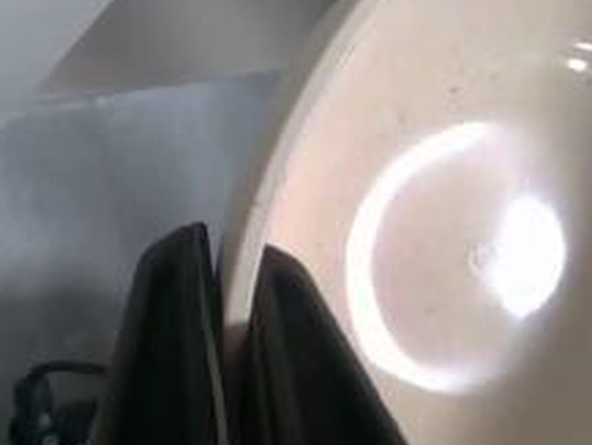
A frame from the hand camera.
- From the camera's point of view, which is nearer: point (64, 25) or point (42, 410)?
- Point (64, 25).
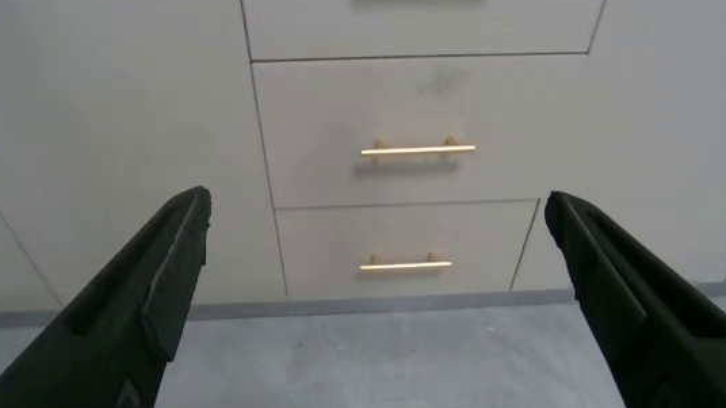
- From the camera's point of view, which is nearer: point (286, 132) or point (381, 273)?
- Point (286, 132).
